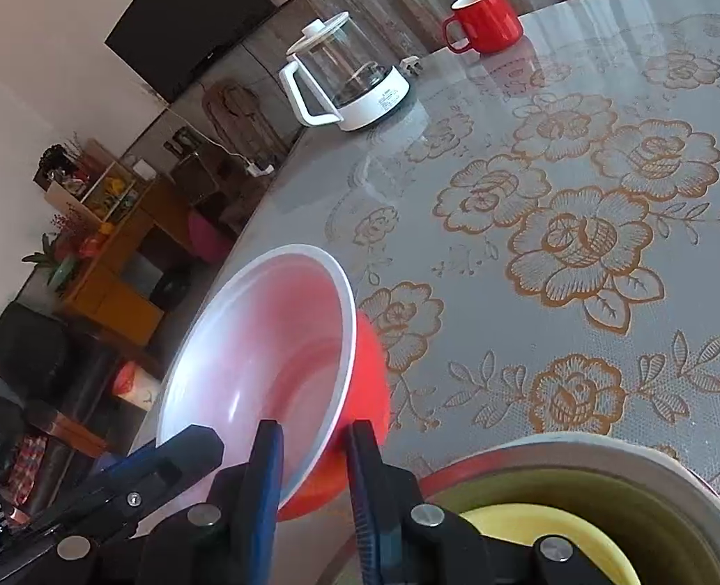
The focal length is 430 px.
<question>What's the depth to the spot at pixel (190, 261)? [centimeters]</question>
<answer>It's 297.6 cm away.</answer>
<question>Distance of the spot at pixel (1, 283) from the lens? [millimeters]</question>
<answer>Roughly 2193 mm from the viewpoint.</answer>
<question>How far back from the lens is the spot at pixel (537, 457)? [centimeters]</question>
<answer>I'd say 13.6 cm.</answer>
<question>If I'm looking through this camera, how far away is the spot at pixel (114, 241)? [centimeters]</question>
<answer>251.9 cm.</answer>
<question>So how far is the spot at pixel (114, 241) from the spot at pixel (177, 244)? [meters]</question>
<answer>Approximately 0.494 m.</answer>
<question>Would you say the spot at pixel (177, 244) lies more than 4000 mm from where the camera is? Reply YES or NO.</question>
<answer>NO</answer>
